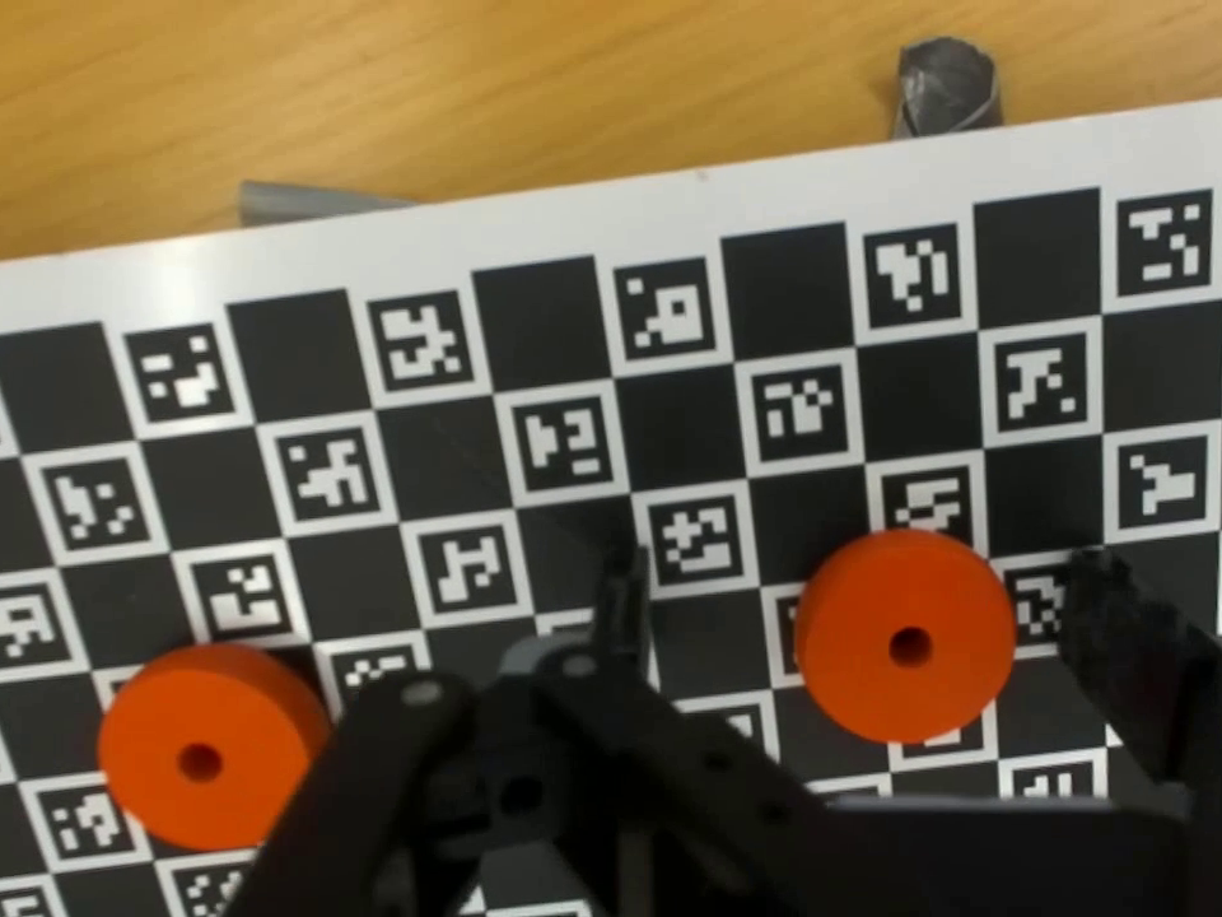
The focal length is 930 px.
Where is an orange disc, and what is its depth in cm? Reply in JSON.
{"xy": [903, 641], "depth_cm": 16.1}
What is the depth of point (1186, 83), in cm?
16.2
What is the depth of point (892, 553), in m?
0.153
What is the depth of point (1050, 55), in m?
0.161
